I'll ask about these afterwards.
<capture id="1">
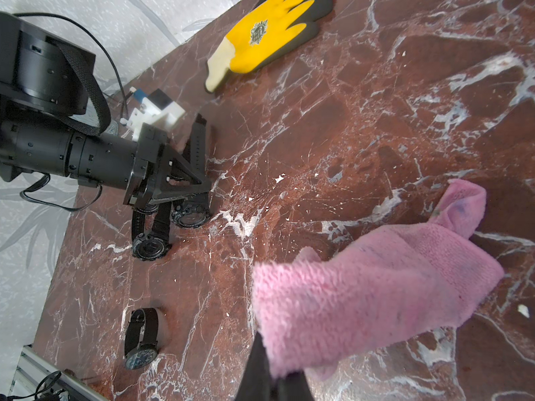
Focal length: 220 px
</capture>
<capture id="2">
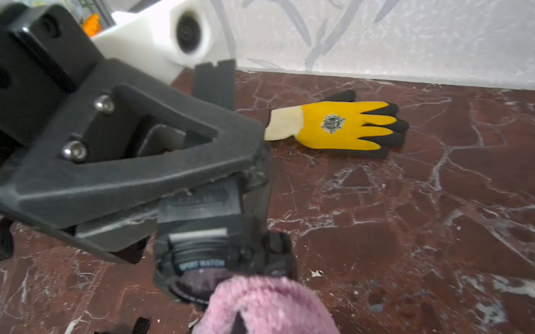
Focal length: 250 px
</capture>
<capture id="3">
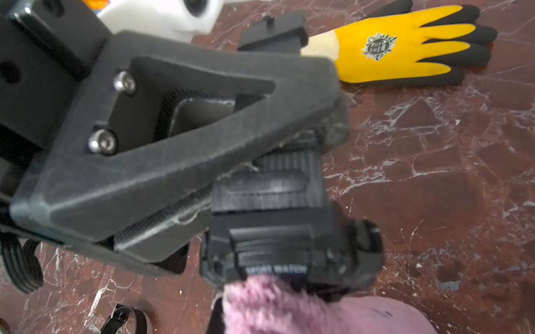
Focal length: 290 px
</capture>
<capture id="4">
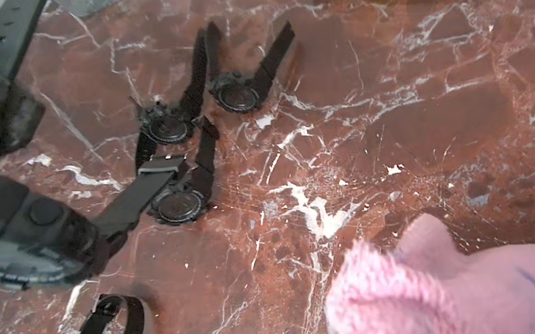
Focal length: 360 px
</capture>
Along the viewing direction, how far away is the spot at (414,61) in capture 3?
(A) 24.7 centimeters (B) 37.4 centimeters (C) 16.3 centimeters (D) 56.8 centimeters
(B)
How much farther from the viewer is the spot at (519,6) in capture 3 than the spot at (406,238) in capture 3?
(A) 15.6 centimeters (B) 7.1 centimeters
(B)
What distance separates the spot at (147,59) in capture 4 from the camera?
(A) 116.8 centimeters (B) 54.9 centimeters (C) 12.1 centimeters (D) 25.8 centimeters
(B)
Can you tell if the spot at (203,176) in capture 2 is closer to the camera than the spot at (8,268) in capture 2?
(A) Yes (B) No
(A)
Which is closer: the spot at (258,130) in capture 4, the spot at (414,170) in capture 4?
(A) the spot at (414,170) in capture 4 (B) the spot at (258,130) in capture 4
(A)
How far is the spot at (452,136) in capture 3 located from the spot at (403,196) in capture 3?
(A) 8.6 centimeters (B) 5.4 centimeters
(A)
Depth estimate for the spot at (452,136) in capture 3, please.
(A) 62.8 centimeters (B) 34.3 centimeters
(B)
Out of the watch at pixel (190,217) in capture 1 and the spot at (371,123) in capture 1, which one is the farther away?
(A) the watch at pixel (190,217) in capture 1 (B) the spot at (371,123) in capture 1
(A)
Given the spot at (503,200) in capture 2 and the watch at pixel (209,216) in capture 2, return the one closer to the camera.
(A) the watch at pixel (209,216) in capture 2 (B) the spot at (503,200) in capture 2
(A)
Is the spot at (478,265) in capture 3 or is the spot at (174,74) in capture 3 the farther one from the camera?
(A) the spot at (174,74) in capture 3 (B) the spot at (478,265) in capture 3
(B)
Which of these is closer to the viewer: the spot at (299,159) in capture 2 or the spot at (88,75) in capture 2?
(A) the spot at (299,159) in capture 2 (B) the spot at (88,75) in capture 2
(B)
